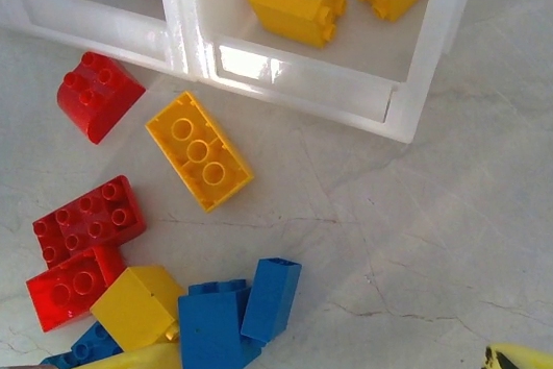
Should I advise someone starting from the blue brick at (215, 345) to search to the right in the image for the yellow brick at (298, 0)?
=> Yes
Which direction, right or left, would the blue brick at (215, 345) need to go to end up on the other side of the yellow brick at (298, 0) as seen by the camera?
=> Right
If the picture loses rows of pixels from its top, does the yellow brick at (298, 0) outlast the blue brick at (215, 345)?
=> No
